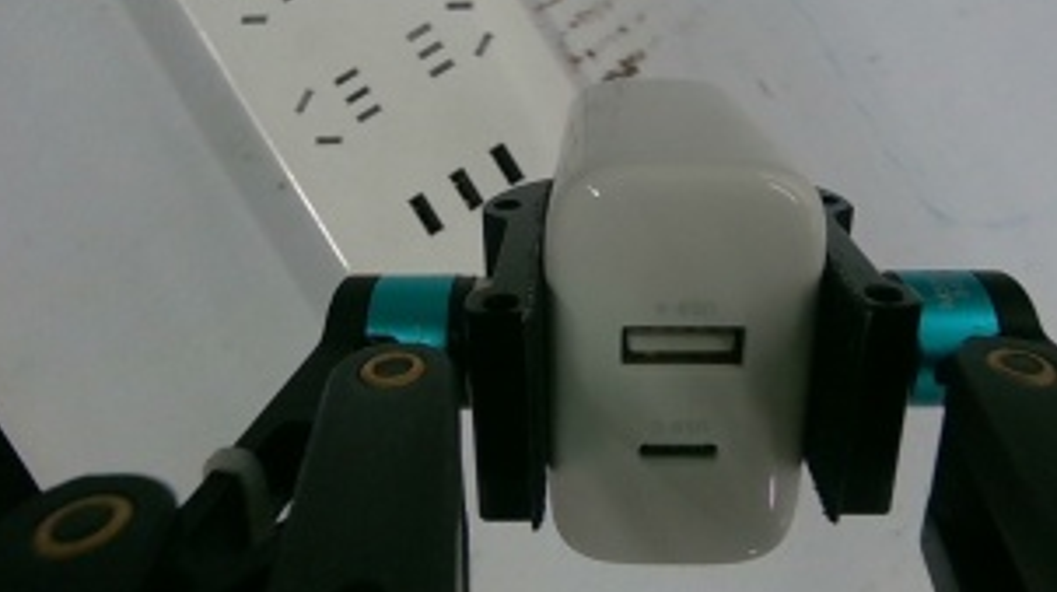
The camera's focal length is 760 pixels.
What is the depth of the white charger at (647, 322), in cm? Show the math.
True size ≈ 2.9 cm
Opposite edges: (554, 322), (813, 322)
Size in pixels = 813 − 554 = 259 px
Distance from the camera = focal length × true size / size in pixels = 760 × 2.9 / 259 = 8.5 cm
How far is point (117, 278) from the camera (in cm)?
25.1
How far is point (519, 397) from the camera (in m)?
0.080
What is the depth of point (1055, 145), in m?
0.259
